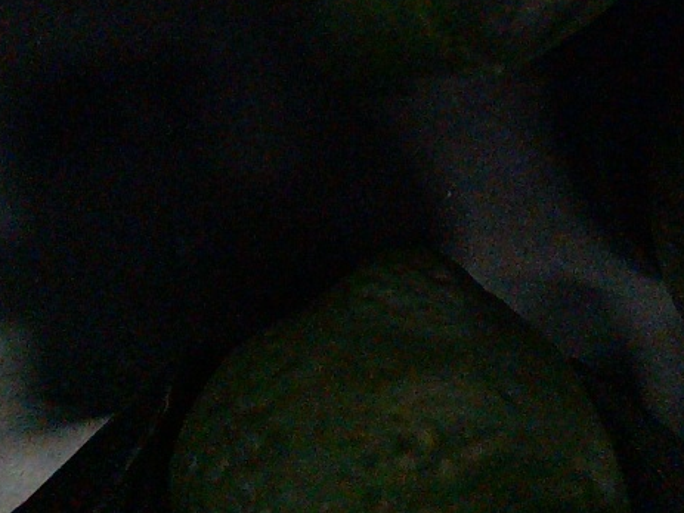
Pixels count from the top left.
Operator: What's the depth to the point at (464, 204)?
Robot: Roughly 4.4 in from the viewpoint.
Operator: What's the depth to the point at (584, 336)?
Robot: Roughly 4.9 in from the viewpoint.
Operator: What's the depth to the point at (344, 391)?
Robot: Roughly 2.6 in from the viewpoint.
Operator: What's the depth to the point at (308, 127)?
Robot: Roughly 3.9 in from the viewpoint.
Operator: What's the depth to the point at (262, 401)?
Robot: Roughly 2.7 in from the viewpoint.
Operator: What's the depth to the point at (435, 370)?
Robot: Roughly 2.6 in from the viewpoint.
